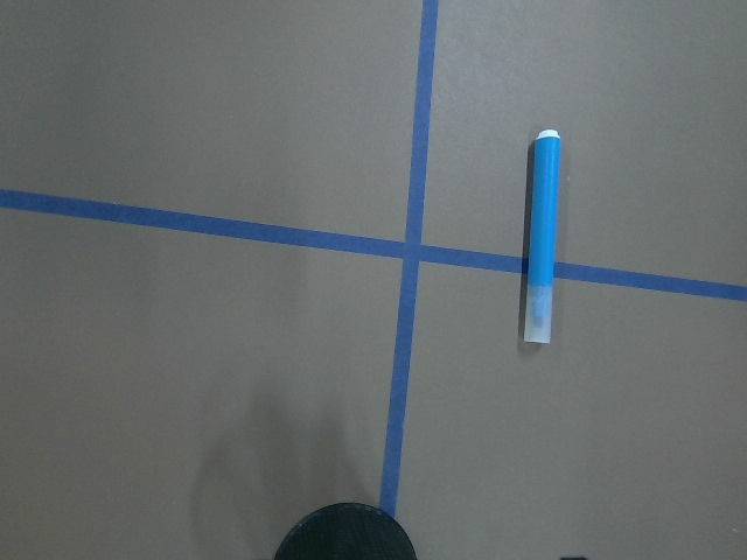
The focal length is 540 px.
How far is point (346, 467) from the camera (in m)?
0.311
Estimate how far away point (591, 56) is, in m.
0.361
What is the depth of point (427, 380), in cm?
32.3
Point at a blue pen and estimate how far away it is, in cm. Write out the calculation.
Pixel: (538, 320)
Edge pixels: (536, 342), (548, 130)
Size in the image = √((548 - 536)² + (342 - 130)²) = 212 px
Actual size ≈ 13.2 cm
Depth = focal length × actual size / size in the image = 540 × 13.2 / 212 = 33.6 cm
